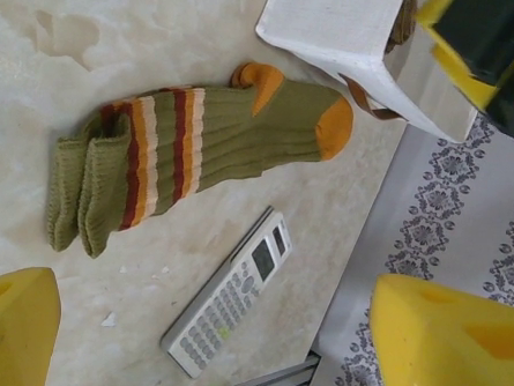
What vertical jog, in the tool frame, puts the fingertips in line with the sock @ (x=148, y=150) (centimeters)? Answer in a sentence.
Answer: For the arm to point straight at the sock @ (x=148, y=150), its up/down shift in the end effector's frame is 7.3cm down.
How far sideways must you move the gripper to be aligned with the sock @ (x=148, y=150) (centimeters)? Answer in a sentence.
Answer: To be in line with the sock, the fingertips should slide 4.4cm to the left.
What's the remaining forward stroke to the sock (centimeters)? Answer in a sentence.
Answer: For the fingertips to be even with the sock, the arm must advance 19.4cm.
